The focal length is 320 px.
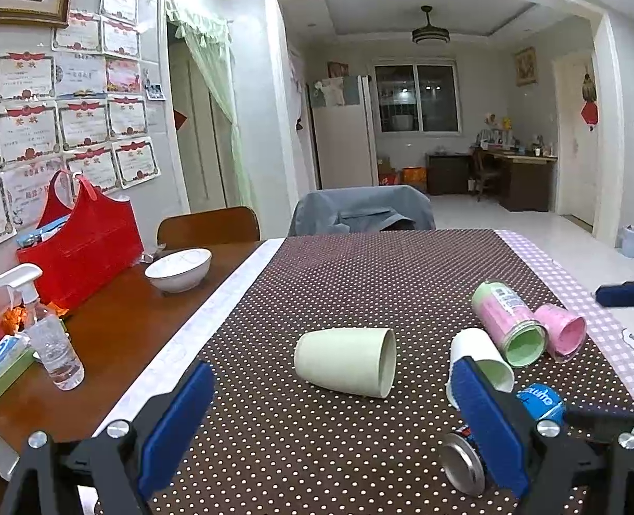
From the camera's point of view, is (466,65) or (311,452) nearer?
(311,452)

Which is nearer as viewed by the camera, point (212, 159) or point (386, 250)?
point (386, 250)

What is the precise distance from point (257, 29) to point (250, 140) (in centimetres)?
97.5

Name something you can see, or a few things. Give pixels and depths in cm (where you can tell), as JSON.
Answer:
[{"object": "dotted brown tablecloth", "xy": [328, 472], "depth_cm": 25.0}, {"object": "white cup", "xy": [481, 361]}, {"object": "pale green cup", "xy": [346, 361], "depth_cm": 31.9}, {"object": "pink cup", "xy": [561, 331], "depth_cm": 30.2}, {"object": "white bowl", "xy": [179, 268]}, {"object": "can", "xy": [468, 462], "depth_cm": 19.3}]

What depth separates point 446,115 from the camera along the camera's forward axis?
454.4cm

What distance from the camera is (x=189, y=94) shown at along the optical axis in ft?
7.08

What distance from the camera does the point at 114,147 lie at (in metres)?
1.08

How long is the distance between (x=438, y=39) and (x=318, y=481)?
13.725 feet

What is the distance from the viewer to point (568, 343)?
315mm

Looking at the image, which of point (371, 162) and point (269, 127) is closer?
point (269, 127)

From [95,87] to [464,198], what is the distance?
4.53 m

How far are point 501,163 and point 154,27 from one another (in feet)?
13.72

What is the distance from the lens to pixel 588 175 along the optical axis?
104.54 inches

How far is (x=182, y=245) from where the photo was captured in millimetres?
1153

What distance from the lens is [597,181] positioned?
7.650ft

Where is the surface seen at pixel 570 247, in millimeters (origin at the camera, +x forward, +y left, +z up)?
(2334, -2397, 135)

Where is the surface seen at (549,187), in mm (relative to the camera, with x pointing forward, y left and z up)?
(3282, -2995, 960)

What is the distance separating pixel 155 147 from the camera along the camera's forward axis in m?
1.37
